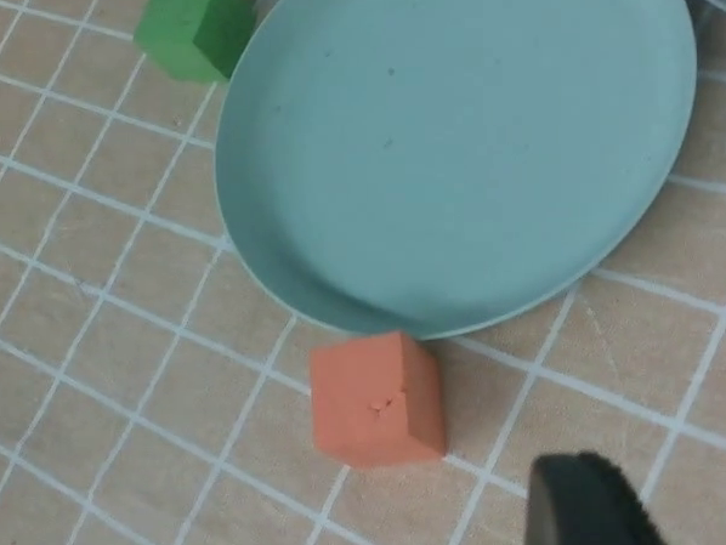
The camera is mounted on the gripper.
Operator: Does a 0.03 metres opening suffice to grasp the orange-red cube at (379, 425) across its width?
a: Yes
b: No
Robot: b
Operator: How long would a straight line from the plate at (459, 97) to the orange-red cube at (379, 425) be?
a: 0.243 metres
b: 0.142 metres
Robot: b
